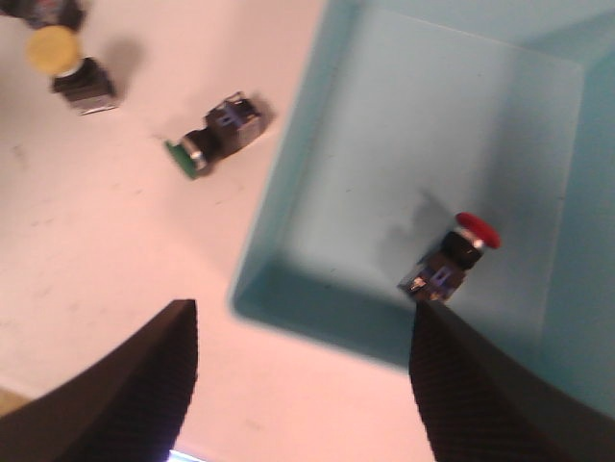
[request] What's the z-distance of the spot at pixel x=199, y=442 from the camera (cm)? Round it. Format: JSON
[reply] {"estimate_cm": 36}
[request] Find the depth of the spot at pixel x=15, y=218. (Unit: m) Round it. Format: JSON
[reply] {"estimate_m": 0.39}
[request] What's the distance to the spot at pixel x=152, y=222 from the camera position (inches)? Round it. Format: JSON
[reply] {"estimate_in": 16}
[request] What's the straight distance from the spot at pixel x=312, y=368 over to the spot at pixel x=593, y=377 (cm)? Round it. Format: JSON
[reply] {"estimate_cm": 19}
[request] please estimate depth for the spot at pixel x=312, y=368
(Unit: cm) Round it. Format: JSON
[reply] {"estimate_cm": 37}
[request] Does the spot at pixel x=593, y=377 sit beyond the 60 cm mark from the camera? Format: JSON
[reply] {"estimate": false}
